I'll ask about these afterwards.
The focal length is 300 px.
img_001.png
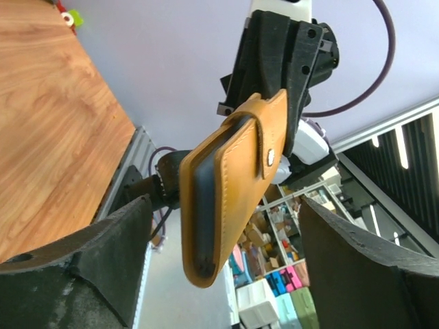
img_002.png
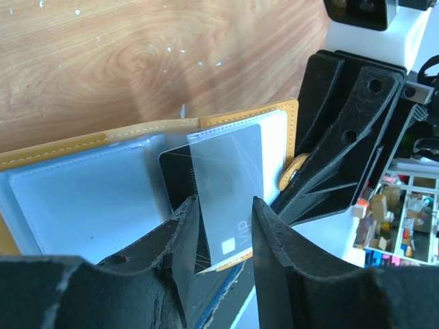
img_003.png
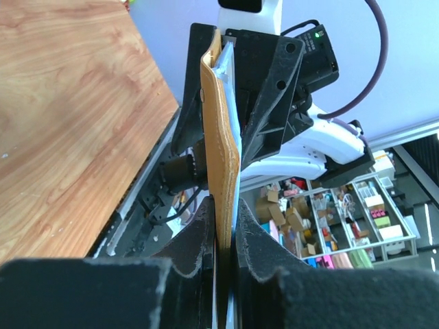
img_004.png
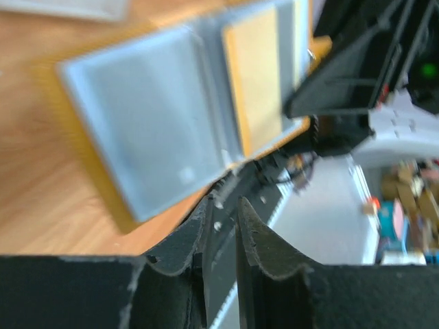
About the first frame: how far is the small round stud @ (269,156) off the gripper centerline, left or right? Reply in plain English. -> Best guess: 2.3 centimetres right.
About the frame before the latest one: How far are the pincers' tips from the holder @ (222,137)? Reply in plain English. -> The holder @ (222,137) is 5.3 centimetres away.
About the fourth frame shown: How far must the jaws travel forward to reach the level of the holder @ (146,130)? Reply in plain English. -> Looks like 2.8 centimetres.
